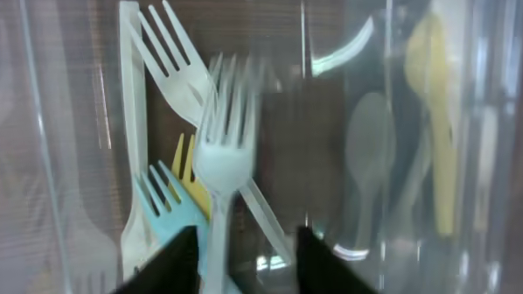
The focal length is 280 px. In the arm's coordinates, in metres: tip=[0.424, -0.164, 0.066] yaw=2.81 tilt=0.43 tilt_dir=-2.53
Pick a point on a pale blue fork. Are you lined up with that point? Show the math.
Pale blue fork: pixel (184, 216)
Going straight down, the gripper lands at: (219, 190)
Gap right in the image ≈ -0.019 m
Gap up in the image ≈ -0.014 m
Image right, in the arm's axes = (cos(yaw), sin(yaw)) = (cos(2.81), sin(2.81)) = (-0.946, 0.326)
Image up, in the arm's axes = (-sin(yaw), cos(yaw)) = (-0.326, -0.946)
Move = gap right × image right + gap up × image up = -0.019 × (-0.946, 0.326) + (-0.014) × (-0.326, -0.946) = (0.023, 0.007) m
New position = tip + move = (0.424, -0.164) + (0.023, 0.007) = (0.447, -0.157) m
Distance to move = √(0.023² + 0.007²) = 0.024 m
Lined up (within 0.02 m)? 0.024 ≥ 0.02, so no
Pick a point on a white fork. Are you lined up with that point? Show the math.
White fork: pixel (184, 82)
Going straight down, the gripper lands at: (219, 190)
Gap right in the image ≈ -0.017 m
Gap up in the image ≈ 0.056 m
Image right, in the arm's axes = (cos(yaw), sin(yaw)) = (cos(2.81), sin(2.81)) = (-0.946, 0.326)
Image up, in the arm's axes = (-sin(yaw), cos(yaw)) = (-0.326, -0.946)
Move = gap right × image right + gap up × image up = -0.017 × (-0.946, 0.326) + 0.056 × (-0.326, -0.946) = (-0.002, -0.059) m
New position = tip + move = (0.424, -0.164) + (-0.002, -0.059) = (0.422, -0.223) m
Distance to move = √((-0.002)² + (-0.059)²) = 0.059 m
Lined up (within 0.02 m)? 0.059 ≥ 0.02, so no
